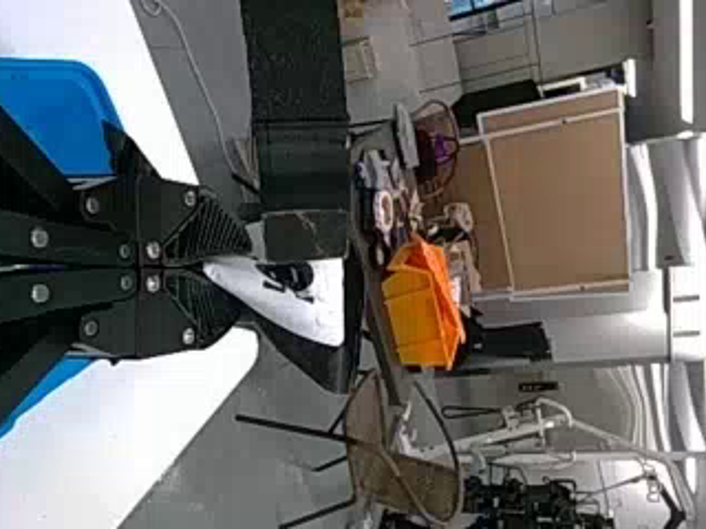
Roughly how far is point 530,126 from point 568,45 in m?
1.650

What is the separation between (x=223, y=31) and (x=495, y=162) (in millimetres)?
2034

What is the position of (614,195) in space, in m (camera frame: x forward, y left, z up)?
(3.231, -1.858, 0.495)

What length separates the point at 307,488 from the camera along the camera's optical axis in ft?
7.556

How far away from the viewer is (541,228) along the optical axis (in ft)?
11.309

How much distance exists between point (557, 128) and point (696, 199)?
147.3 centimetres

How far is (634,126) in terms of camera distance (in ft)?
13.798

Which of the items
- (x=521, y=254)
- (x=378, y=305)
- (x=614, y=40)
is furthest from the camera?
(x=614, y=40)

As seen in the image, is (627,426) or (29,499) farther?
(627,426)

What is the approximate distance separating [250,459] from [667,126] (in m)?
4.432

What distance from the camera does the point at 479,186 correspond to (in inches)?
138.09

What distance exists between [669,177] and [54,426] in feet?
14.306

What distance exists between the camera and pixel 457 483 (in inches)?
77.40

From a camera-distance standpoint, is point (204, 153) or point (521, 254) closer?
point (204, 153)

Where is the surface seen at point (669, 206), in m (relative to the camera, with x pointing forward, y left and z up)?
(3.704, -2.613, 0.484)

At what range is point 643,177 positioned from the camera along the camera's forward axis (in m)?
3.706

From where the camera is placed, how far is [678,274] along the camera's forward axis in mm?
3845

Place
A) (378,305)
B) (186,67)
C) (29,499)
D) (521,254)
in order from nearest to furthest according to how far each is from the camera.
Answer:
(29,499) → (378,305) → (186,67) → (521,254)

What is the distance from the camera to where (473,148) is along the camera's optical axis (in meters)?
3.447

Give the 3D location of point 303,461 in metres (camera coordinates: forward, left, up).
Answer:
(2.302, 0.230, -0.939)

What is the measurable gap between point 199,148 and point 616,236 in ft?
9.380

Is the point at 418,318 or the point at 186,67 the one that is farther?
the point at 186,67

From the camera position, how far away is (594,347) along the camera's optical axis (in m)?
4.523
